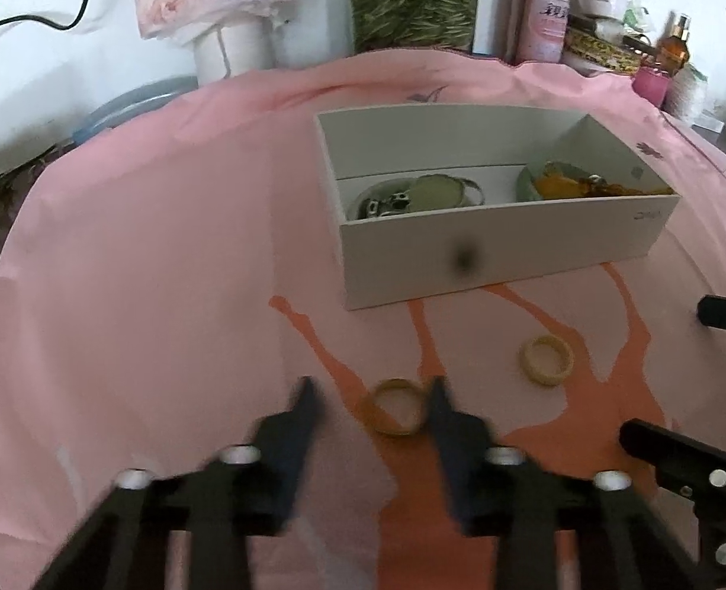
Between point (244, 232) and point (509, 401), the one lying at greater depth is point (244, 232).
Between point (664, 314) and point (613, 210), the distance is 6.9 centimetres.
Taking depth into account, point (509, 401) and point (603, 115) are 35.2 centimetres apart.
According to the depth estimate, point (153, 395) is 12.7 centimetres from the camera.
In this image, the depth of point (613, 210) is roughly 13.4 centimetres.
